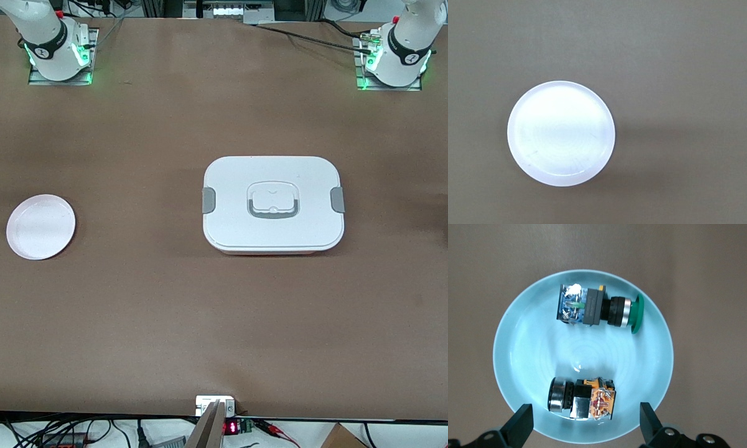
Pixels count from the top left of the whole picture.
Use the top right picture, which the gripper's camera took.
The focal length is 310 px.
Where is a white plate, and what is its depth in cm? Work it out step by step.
Location: (561, 133)
Opposite edges: (507, 133), (615, 133)
Size in the image = 615 - 507 = 108 px
Physical size ≈ 18.5 cm
Depth = focal length * physical size / size in the image = 310 * 18.5 / 108 = 53.1 cm
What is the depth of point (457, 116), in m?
0.536
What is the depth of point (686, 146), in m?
0.551
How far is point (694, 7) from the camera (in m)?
0.506
